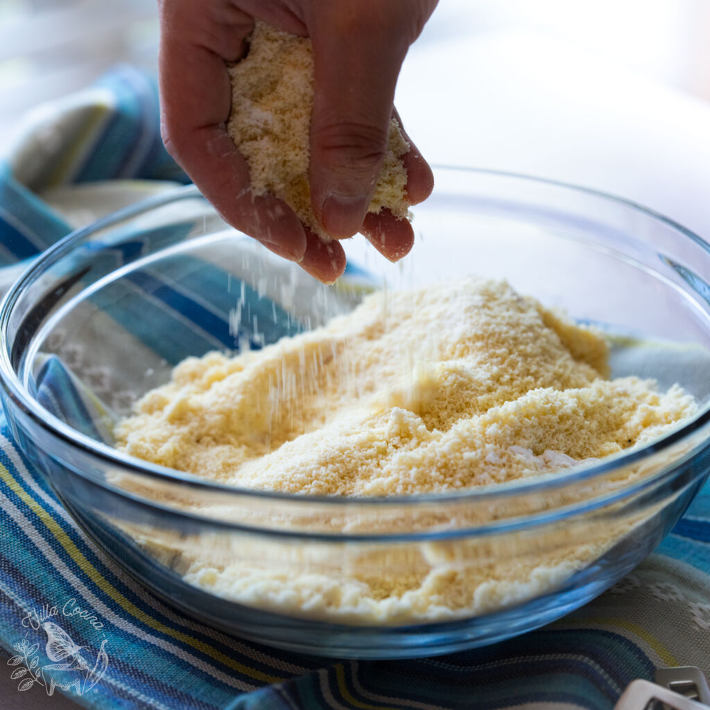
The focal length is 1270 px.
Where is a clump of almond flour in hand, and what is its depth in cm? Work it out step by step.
Pixel: (289, 126)
Edges: (242, 60), (402, 218)
Size in the image = √((402 - 242)² + (218 - 60)²) = 225 px
Real size ≈ 7.3 cm
Depth = focal length × real size / size in the image = 1270 × 7.3 / 225 = 41.2 cm
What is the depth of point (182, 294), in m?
0.551
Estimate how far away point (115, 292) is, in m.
0.531
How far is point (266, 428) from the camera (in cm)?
46.9
